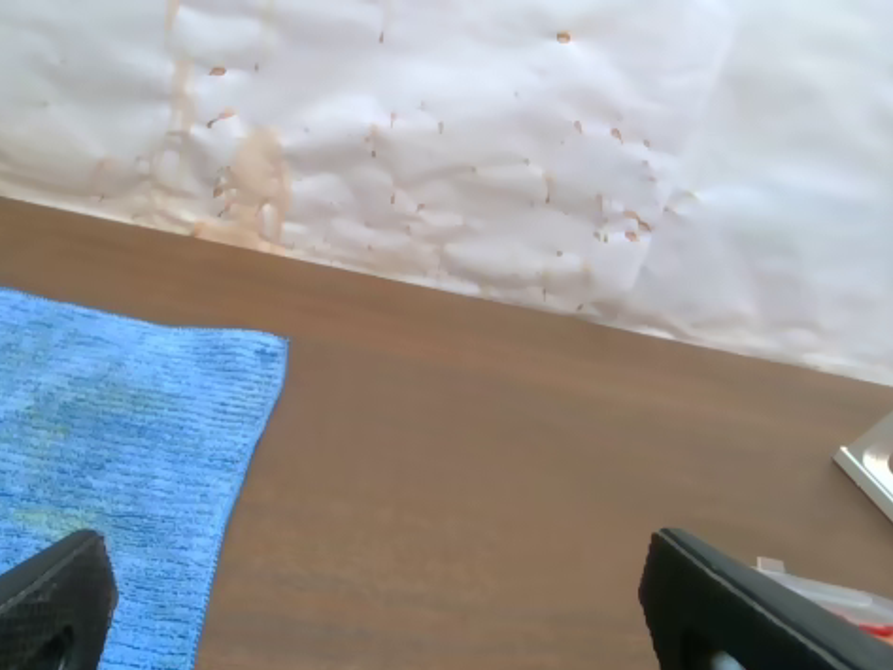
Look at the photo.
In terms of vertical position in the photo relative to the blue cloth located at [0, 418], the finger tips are further down.
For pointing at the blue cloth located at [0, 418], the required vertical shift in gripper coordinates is down.
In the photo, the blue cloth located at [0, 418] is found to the left of the gripper.
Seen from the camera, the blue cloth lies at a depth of 0.340 metres.
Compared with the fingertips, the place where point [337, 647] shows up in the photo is lower.
